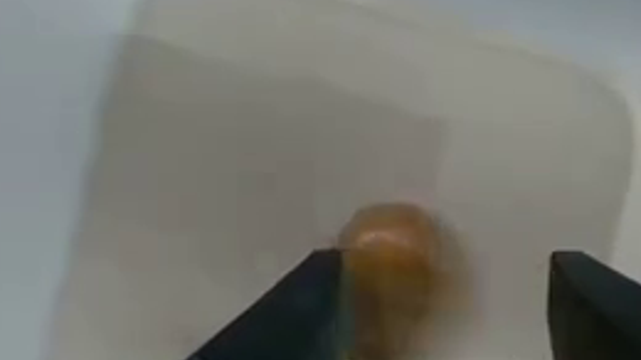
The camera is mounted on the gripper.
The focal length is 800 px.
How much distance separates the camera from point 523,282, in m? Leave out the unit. 0.166
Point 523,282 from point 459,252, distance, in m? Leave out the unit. 0.015
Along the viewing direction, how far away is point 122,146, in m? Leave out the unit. 0.160
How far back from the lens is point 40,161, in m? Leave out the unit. 0.159
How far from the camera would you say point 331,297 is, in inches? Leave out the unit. 3.6
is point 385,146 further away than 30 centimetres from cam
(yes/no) No
